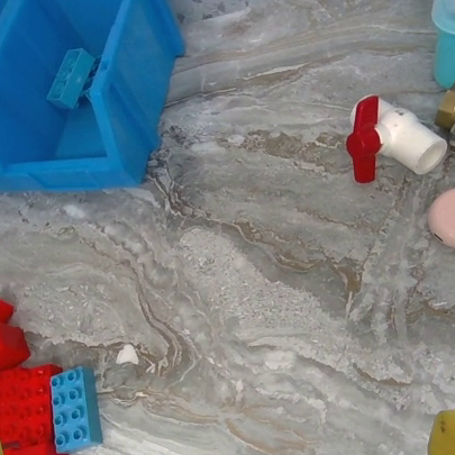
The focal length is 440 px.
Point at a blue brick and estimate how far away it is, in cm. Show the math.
Pixel: (67, 89)
Opposite edges: (61, 107), (86, 52)
Size in pixels = √((86 − 61)² + (107 − 52)²) = 60 px
Real size ≈ 6.8 cm
Depth = focal length × real size / size in pixels = 440 × 6.8 / 60 = 49.9 cm
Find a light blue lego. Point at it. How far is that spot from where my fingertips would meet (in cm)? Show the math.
Where the fingertips would meet: pixel (215, 436), depth ≈ 9.3 cm
Light blue lego: pixel (75, 407), depth ≈ 35.6 cm
Ahead = object depth − fingertip depth = 35.6 − 9.3 = 26.3 cm
Right of the fingertips ≈ -11.1 cm
Down from the fingertips ≈ 7.6 cm
Straight-line distance = √(ahead² + right² + down²) = √(26.3² + (-11.1)² + 7.6²) = 29.5 cm
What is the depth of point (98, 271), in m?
0.431
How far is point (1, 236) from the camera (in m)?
0.492
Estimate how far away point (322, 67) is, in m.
0.443
